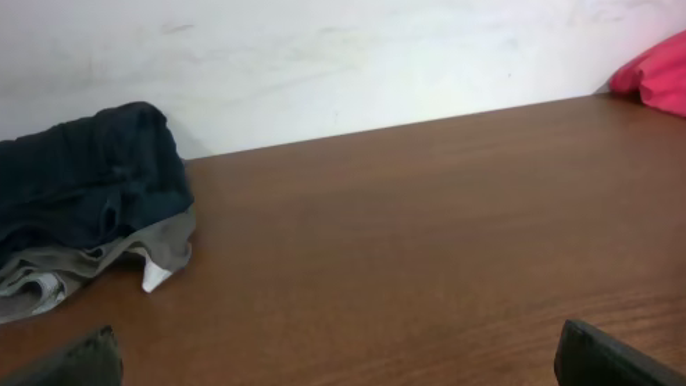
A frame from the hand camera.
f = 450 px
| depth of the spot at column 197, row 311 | 0.355 meters |
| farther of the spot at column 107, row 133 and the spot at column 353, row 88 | The spot at column 353, row 88 |
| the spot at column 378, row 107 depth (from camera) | 0.633 meters |
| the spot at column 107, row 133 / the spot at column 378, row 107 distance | 0.344 meters |
